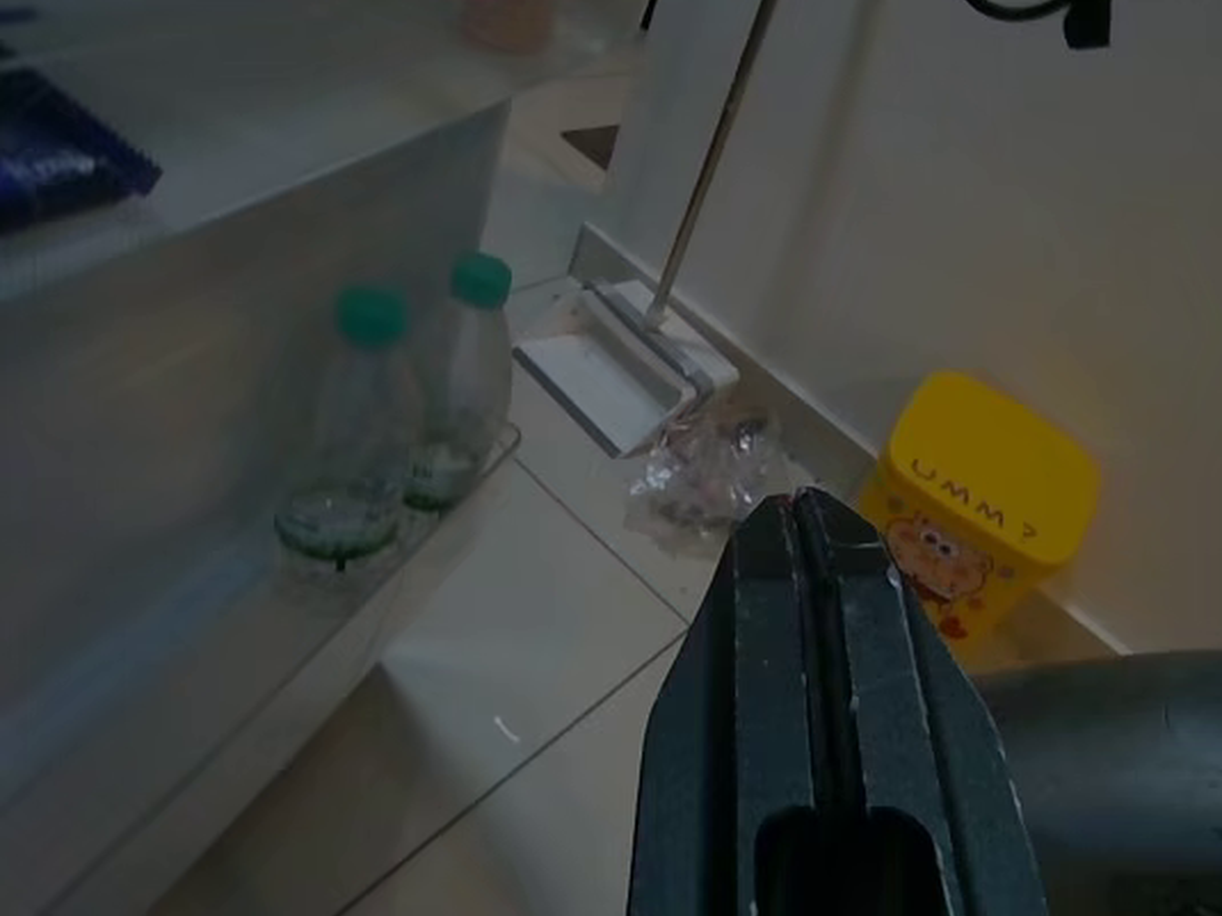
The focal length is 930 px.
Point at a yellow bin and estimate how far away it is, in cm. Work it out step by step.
Location: (987, 492)
Endpoints: (891, 431), (1046, 576)
Size in the image = sqrt((1046 - 891)^2 + (576 - 431)^2) = 212 px
True size: about 19.8 cm
Depth = focal length * true size / size in the image = 930 * 19.8 / 212 = 86.9 cm
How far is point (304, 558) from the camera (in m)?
0.41
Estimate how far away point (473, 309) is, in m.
0.41
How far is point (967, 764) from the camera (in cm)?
6.8
